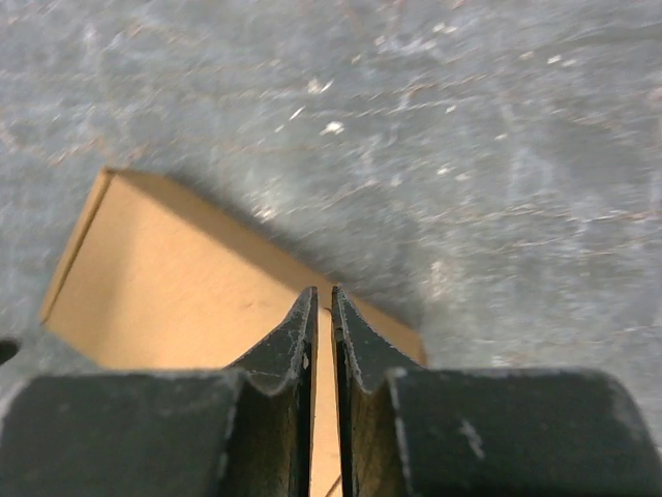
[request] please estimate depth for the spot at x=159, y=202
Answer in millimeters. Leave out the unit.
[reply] 192
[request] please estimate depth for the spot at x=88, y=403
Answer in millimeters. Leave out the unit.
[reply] 33
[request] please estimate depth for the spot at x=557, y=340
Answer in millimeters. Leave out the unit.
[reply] 219
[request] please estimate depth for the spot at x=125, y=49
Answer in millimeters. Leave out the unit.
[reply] 240
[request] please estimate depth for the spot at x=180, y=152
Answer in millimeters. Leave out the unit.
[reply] 242
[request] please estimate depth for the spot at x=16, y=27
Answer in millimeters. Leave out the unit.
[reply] 250
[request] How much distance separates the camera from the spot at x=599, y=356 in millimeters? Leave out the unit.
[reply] 217
